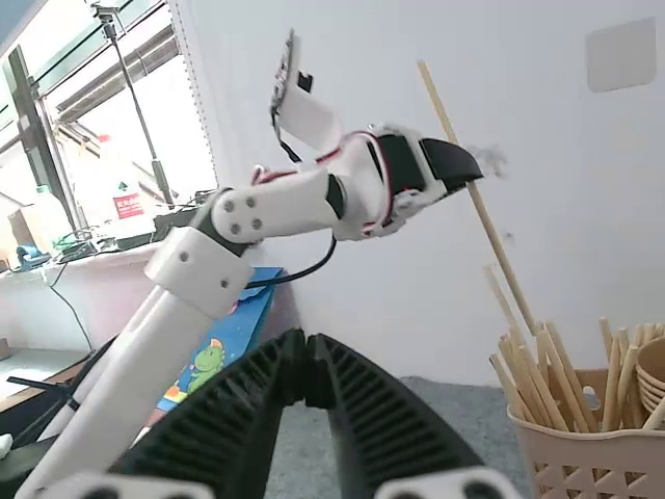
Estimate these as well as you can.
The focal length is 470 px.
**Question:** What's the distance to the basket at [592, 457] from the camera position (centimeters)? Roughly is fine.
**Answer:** About 26 cm.

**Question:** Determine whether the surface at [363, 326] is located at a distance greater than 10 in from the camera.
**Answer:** yes

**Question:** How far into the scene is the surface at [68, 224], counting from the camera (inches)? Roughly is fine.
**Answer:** The camera is 54 in from the surface at [68, 224].

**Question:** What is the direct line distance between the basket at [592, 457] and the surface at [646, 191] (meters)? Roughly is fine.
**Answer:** About 0.31 m.

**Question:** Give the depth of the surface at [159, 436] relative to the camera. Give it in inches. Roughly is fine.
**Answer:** Its depth is about 3 in.

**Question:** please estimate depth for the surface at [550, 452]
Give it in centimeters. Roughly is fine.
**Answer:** Somewhere near 27 cm.

